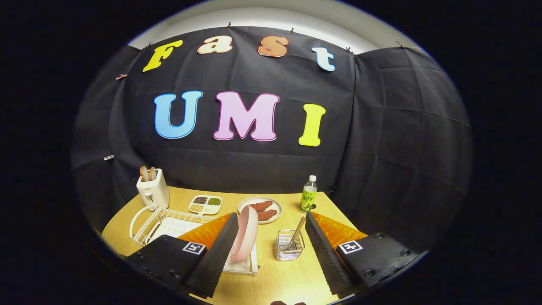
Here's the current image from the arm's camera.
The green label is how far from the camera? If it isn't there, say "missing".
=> approx. 0.528 meters
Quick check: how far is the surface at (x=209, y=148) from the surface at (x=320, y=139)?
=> approx. 0.673 meters
